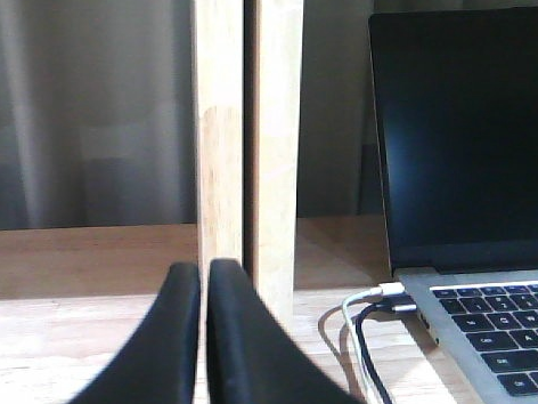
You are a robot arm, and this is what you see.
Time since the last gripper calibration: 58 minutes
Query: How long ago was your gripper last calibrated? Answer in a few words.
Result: 58 minutes ago
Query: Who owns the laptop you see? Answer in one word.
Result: Unknown
Query: Camera-to-wooden post at (x=278, y=105) range (centimeters)? Use a full sentence.
Result: The camera sees the wooden post at (x=278, y=105) at a depth of 23.3cm.
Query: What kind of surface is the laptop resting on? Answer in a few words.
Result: A light wooden surface
Query: L/R offset to the wooden post at (x=278, y=105) from the tips (centimeters)? Use a full sentence.
Result: The horizontal offset in the image from the tool tip to the wooden post at (x=278, y=105) is 3.2cm right.
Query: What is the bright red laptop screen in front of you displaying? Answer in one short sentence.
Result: The laptop screen isn't bright red; it is black and looks blank.
